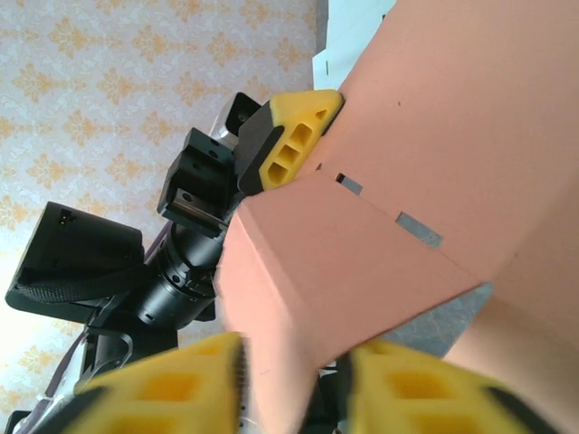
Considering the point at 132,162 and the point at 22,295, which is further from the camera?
the point at 132,162

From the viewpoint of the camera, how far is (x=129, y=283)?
0.232 m

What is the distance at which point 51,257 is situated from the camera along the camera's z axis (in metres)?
0.203

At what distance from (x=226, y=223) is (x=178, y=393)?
13.1 cm

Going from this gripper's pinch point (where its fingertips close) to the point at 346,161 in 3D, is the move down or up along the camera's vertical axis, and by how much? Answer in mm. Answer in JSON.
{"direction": "up", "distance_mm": 59}

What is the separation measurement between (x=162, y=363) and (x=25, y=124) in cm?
67.8

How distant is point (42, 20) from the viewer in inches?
21.93

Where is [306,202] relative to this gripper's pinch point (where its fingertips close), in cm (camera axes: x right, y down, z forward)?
(0.5, -4.0, 5.0)

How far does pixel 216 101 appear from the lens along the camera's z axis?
26.02 inches

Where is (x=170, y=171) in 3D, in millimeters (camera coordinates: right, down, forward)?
(-72, -25, 208)

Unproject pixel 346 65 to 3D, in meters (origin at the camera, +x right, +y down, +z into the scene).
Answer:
(0.067, -0.190, 0.449)

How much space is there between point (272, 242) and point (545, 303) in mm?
79

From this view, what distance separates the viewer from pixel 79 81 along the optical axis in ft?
1.930

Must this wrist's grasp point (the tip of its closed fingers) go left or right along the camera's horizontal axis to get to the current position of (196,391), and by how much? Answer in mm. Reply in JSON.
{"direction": "left", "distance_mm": 18}

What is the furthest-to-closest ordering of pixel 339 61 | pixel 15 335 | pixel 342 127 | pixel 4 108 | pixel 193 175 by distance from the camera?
pixel 15 335 → pixel 4 108 → pixel 339 61 → pixel 193 175 → pixel 342 127

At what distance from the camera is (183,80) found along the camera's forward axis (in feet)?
2.088

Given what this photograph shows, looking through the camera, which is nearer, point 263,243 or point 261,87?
point 263,243

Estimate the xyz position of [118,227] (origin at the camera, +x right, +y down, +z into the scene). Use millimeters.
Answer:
(-116, 9, 234)

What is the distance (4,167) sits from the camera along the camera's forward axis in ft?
1.904

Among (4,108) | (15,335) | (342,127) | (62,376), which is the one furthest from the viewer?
(15,335)

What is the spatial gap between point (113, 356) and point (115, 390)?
0.225 meters

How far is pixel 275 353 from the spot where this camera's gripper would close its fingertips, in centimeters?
1.1

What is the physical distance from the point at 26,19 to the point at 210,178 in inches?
22.88

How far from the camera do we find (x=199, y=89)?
0.647 metres

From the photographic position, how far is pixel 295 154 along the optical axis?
187mm

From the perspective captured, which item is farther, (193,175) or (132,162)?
(132,162)

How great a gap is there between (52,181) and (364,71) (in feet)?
2.048
